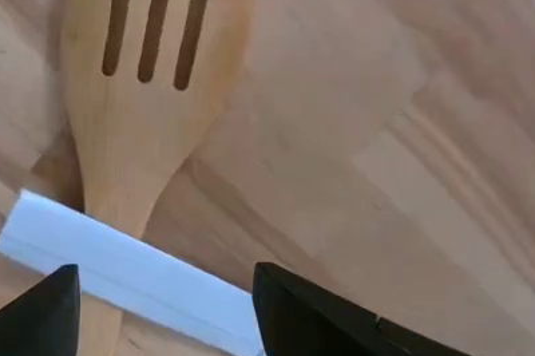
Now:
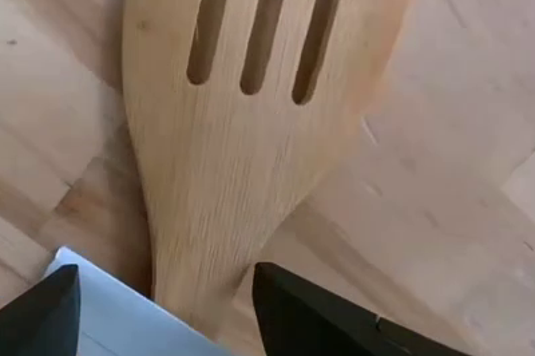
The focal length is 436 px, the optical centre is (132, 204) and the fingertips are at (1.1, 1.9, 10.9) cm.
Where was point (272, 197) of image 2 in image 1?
[164, 155]
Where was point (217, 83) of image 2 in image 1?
[122, 75]
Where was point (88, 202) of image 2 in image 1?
[50, 162]
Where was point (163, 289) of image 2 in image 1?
[91, 213]
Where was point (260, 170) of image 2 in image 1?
[154, 135]
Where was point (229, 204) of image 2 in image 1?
[134, 159]
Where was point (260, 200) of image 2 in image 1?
[155, 157]
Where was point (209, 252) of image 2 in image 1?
[122, 193]
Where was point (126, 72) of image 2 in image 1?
[64, 68]
